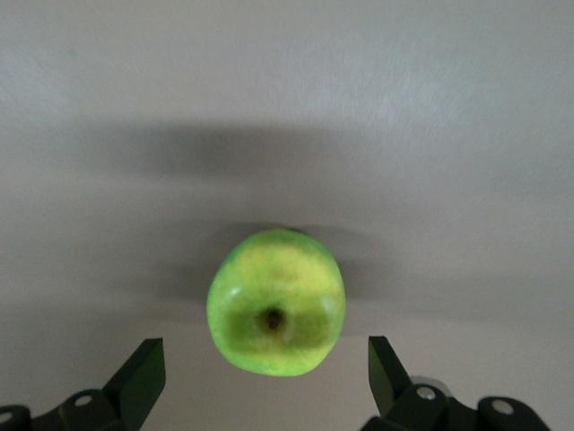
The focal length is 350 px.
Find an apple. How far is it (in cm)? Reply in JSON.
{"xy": [275, 296], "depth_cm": 17.8}
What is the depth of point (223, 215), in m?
0.232
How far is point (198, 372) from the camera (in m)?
0.266
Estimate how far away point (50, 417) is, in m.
0.102
